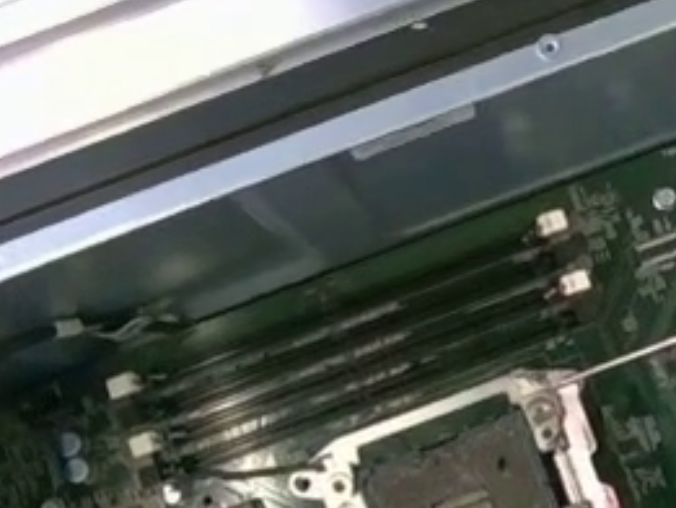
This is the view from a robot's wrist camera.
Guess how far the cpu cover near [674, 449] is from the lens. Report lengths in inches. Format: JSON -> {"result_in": 12.7}
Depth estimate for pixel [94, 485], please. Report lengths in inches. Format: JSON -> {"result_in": 13.9}
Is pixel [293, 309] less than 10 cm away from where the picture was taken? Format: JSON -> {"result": false}
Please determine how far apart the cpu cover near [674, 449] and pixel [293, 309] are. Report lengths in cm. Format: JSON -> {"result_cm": 13.4}
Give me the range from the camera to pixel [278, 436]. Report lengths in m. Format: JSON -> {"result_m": 0.344}
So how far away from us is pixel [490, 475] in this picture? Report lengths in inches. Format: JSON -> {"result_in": 12.9}
